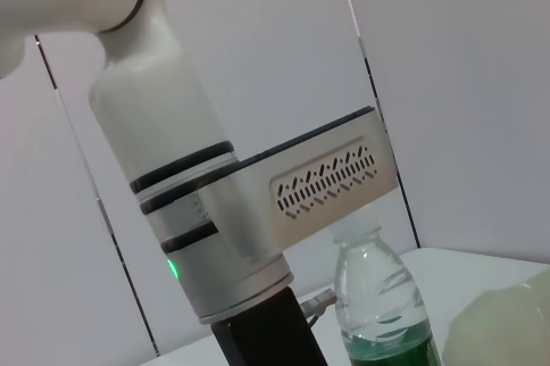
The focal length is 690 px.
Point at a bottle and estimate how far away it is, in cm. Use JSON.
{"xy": [382, 315], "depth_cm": 44.0}
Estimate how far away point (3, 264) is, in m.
0.810
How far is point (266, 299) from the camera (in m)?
0.324
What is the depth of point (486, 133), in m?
0.803
